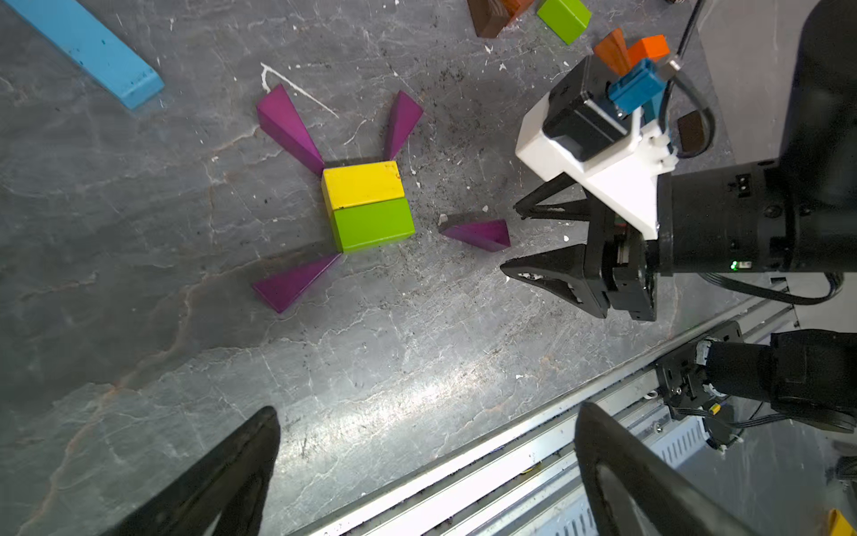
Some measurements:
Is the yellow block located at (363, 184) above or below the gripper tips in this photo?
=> above
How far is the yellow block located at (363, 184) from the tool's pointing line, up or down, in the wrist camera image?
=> 3.0 cm up
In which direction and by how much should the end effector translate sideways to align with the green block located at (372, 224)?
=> 4.2 cm to the left
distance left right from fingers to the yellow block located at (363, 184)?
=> 5.0 cm to the left
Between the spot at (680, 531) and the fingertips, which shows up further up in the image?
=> the fingertips
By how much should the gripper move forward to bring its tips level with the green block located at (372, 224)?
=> approximately 15.5 cm
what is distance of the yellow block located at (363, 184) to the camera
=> approximately 23.3 cm
